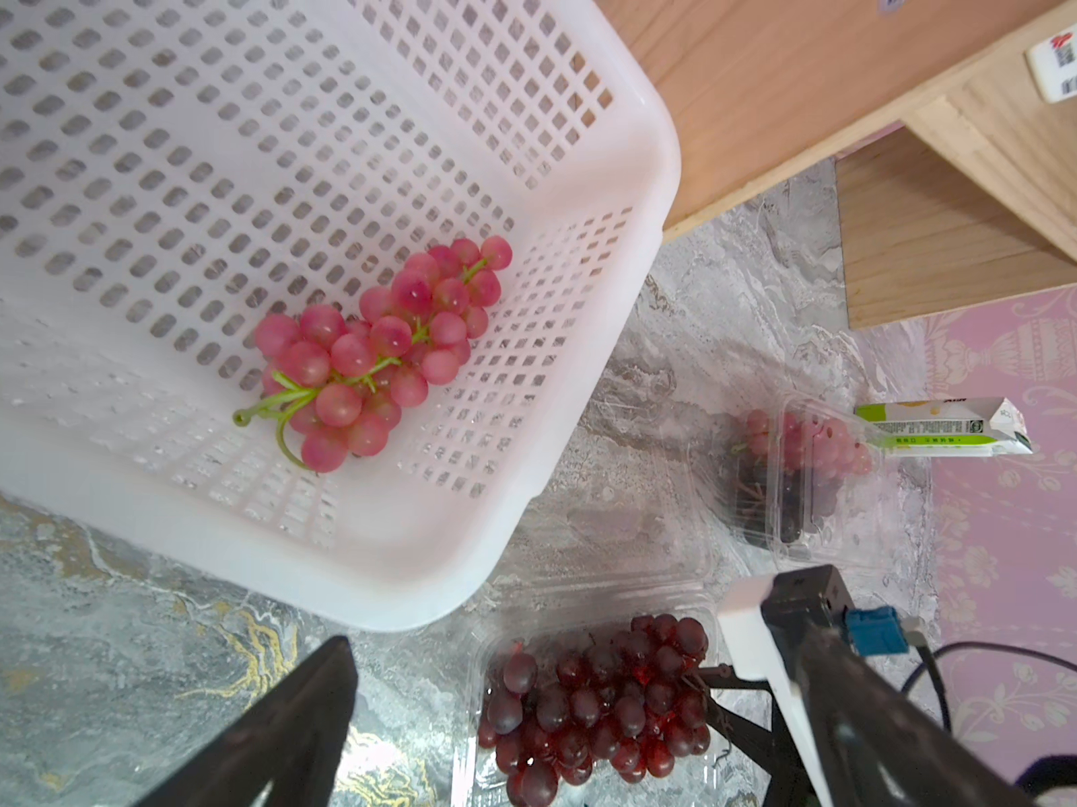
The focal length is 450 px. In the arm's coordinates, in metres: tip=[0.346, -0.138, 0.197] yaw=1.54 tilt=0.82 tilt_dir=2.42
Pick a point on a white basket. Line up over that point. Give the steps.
White basket: pixel (201, 163)
Spot straight below the gripper: (454, 576)
Gap right in the picture ≈ -0.092 m
Gap up in the picture ≈ 0.166 m
Picture right, in the arm's axes = (cos(yaw), sin(yaw)) = (cos(1.54), sin(1.54)) = (0.031, 1.000)
Picture up, in the arm's axes = (-sin(yaw), cos(yaw)) = (-1.000, 0.031)
Move = gap right * picture right + gap up * picture up = -0.092 * (0.031, 1.000) + 0.166 * (-1.000, 0.031) = (-0.169, -0.087) m
New position = tip + move = (0.346, -0.138) + (-0.169, -0.087) = (0.177, -0.225) m
Distance to move = sqrt((-0.169)^2 + (-0.087)^2) = 0.190 m
Lined up before moving (within 0.02 m)? 0.190 >= 0.02, so no
